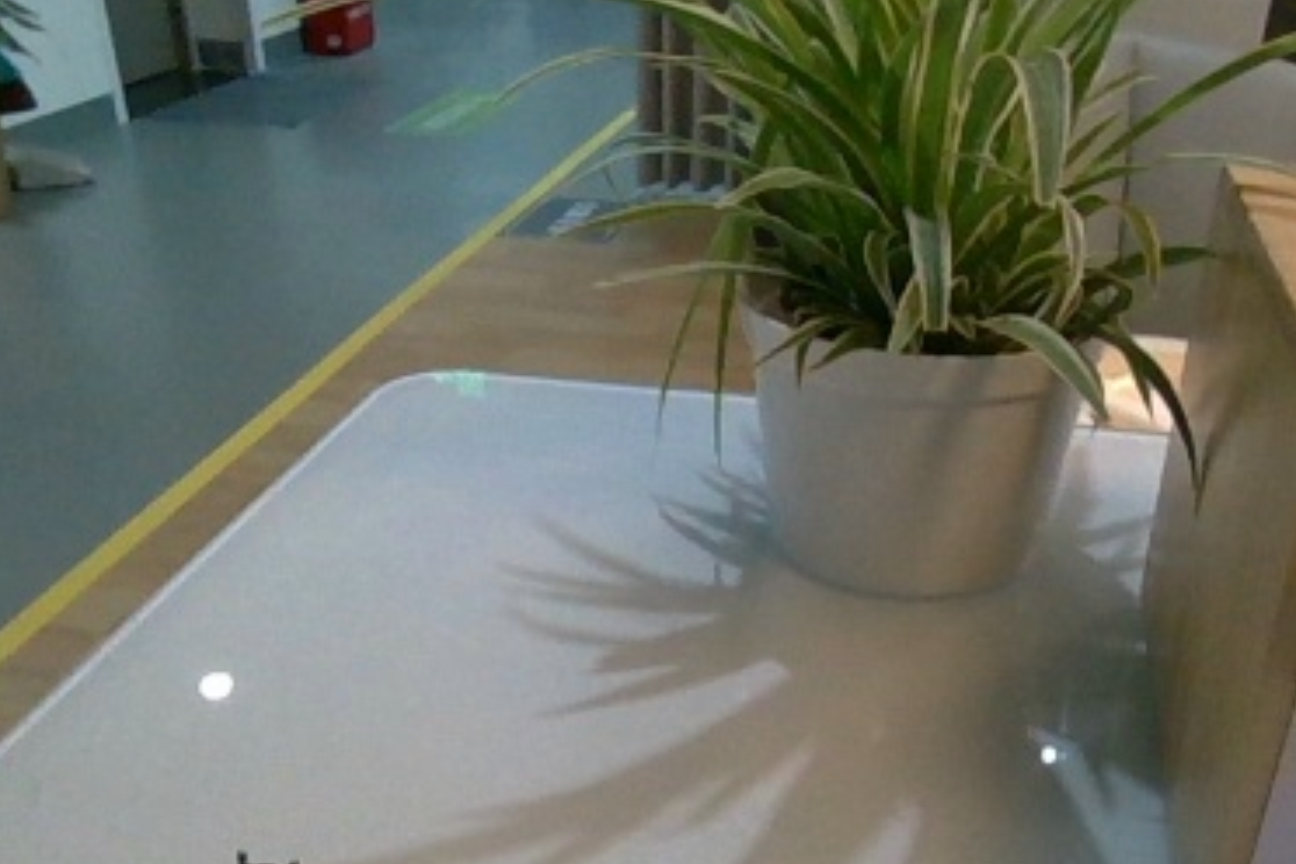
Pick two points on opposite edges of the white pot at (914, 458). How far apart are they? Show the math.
Physical size ≈ 14.1 cm
Edge pixels: (761, 437), (1051, 494)
Size in the image = sqrt((1051 - 761)^2 + (494 - 437)^2) = 296 px
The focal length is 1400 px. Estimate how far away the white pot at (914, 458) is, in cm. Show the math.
Depth = focal length * physical size / size in the image = 1400 * 14.1 / 296 = 66.7 cm
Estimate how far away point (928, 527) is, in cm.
65.2
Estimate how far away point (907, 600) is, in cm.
68.4
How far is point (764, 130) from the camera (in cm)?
61.0
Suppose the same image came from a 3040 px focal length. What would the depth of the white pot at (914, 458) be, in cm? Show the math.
Depth = focal length * physical size / size in the image = 3040 * 14.1 / 296 = 144.8 cm
